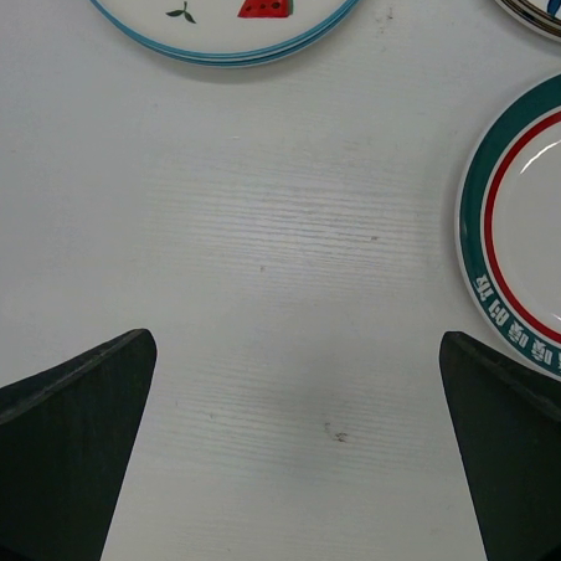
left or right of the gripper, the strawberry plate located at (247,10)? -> left
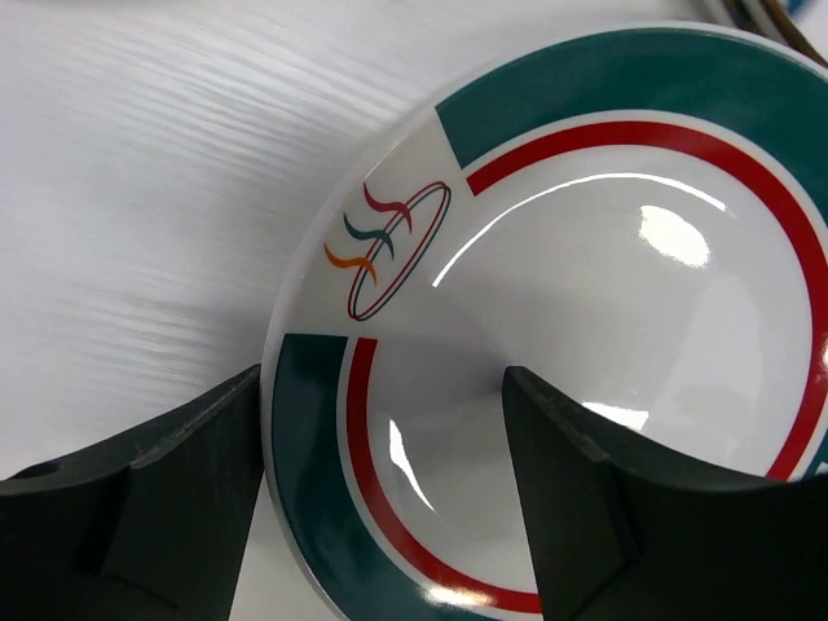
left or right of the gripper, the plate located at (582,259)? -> right
